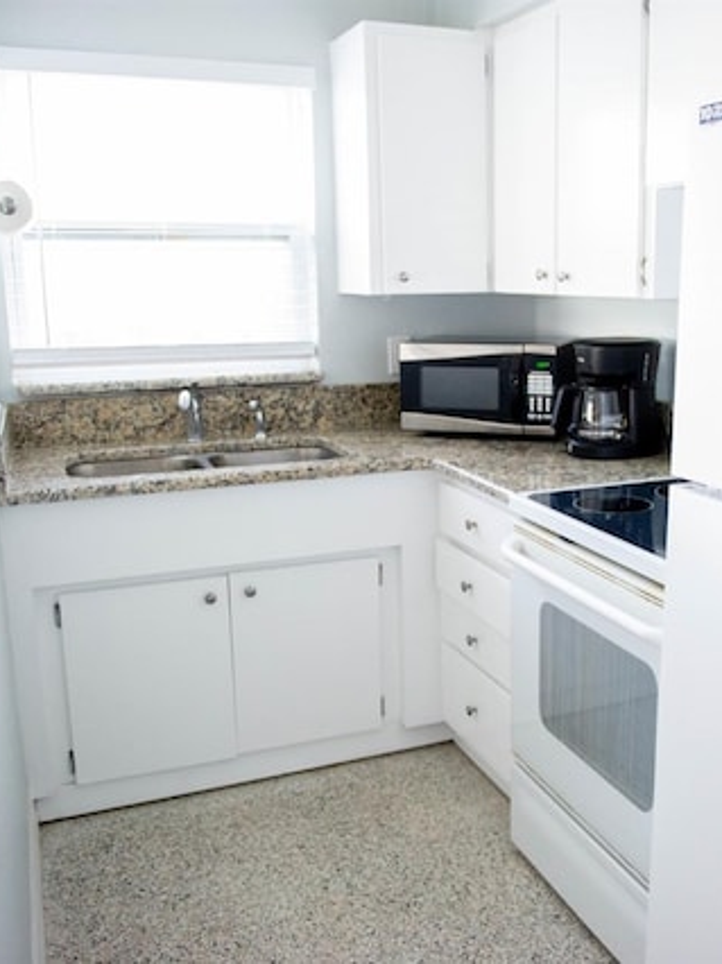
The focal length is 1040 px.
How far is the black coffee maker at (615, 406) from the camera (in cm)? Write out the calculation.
Opposite edges: (608, 337), (608, 459)
Physical size ≈ 32.1 cm
Apparent size = 459 - 337 = 122 px
Distance = focal length × physical size / apparent size = 1040 × 32.1 / 122 = 273.6 cm
